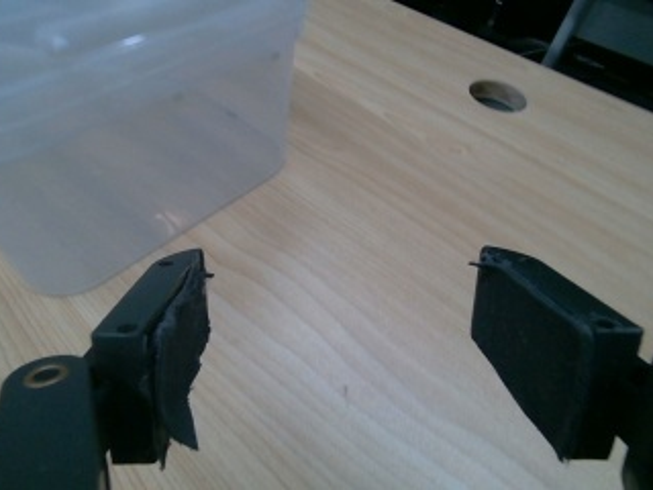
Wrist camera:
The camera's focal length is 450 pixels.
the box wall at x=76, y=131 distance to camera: 16.3cm
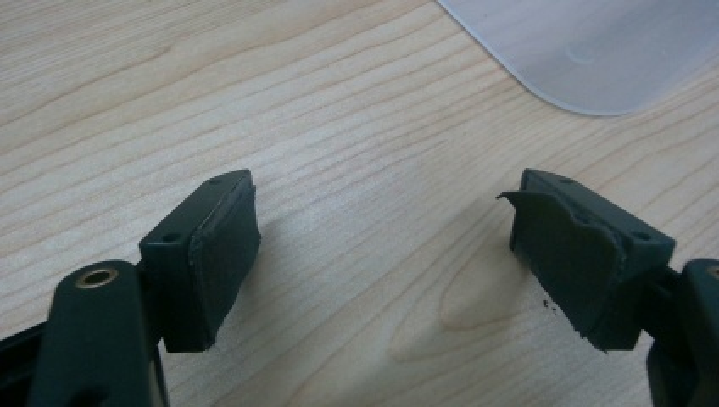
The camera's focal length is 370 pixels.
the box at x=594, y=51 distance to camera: 13.7cm
